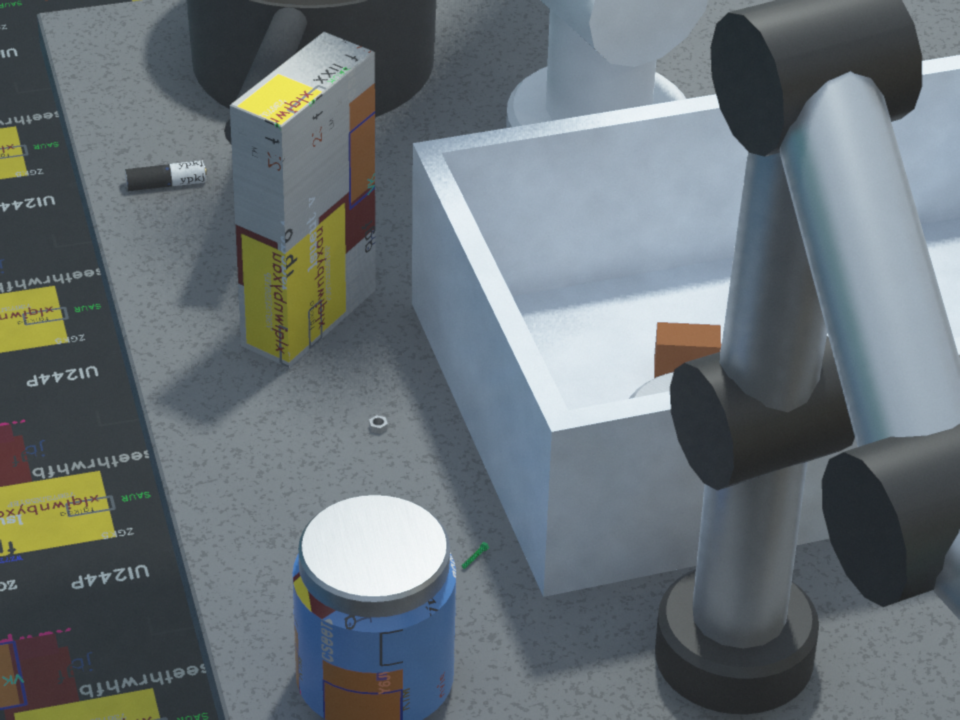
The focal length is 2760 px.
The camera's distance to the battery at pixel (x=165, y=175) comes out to 5.7 feet.
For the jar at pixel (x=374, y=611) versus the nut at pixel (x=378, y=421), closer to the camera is the jar.
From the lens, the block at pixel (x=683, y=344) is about 5.3 feet away.
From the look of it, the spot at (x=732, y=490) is 4.4 feet from the camera.
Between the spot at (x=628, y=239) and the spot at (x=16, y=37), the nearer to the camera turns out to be the spot at (x=628, y=239).
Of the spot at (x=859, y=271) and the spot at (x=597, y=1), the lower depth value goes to the spot at (x=859, y=271).
